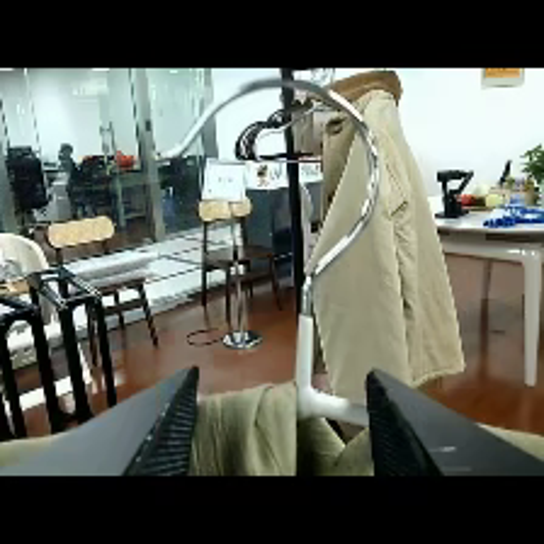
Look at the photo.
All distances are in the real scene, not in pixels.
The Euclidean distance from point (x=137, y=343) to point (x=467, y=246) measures 1.66 meters.
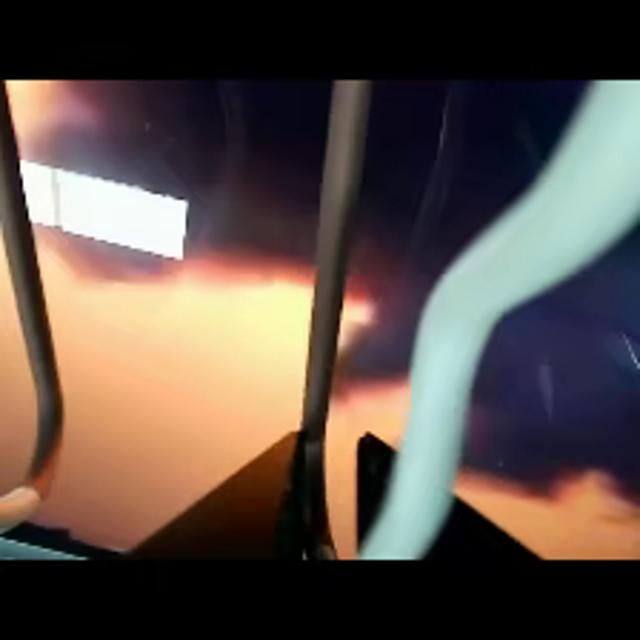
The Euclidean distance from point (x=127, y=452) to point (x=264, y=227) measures 0.10 meters.
